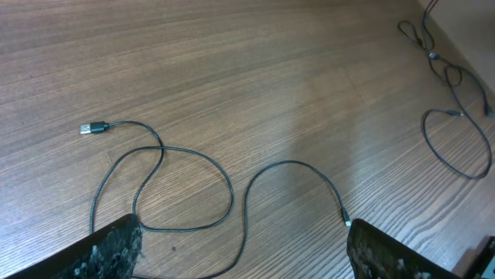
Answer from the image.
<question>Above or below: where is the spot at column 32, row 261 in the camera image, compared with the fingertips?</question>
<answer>In the camera image, the spot at column 32, row 261 is below the fingertips.</answer>
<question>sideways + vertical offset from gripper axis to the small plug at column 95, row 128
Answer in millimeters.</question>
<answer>Move 202 mm left and 59 mm down.</answer>
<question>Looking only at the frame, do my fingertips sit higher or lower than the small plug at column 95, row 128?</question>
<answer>In the frame, the fingertips appear lower than the small plug at column 95, row 128.</answer>
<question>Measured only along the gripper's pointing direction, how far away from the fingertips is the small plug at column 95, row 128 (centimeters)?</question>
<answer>I'd say 23.1 cm.</answer>
